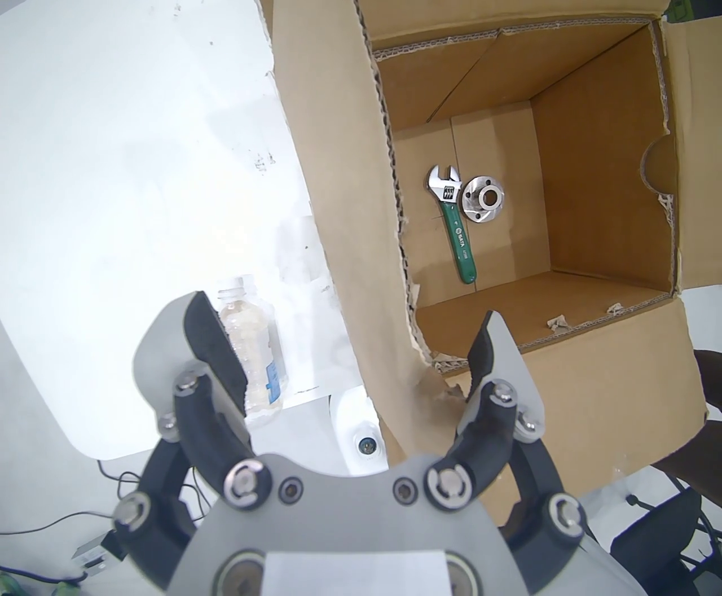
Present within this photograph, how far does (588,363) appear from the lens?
202 mm

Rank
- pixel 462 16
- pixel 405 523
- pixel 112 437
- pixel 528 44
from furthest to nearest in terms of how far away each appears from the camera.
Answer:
1. pixel 112 437
2. pixel 528 44
3. pixel 462 16
4. pixel 405 523

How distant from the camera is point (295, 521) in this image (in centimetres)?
5.1

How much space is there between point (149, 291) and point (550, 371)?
43.5cm

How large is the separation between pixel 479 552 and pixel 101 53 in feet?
1.69

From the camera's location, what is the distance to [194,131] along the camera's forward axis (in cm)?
30.2

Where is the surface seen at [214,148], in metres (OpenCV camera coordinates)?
(-0.161, -0.179, 0.308)

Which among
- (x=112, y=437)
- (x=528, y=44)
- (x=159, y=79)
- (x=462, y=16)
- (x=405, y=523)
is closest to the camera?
(x=405, y=523)

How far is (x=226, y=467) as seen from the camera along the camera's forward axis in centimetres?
6.2

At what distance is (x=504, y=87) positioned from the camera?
265 mm

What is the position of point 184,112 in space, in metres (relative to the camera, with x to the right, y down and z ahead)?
(-0.193, -0.219, 0.297)

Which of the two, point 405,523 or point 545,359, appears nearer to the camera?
point 405,523

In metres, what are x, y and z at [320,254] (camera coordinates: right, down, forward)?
(-0.039, -0.059, 0.344)

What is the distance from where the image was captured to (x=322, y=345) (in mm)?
368

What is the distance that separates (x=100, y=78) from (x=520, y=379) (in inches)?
19.35

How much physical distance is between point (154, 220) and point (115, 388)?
0.774 feet

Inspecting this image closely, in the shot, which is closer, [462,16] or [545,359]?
[462,16]

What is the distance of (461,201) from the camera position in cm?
34.3

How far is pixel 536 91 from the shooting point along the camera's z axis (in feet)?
0.97

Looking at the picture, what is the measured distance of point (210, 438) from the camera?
0.07 metres

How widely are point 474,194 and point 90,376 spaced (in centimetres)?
56.2

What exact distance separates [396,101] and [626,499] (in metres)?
2.34
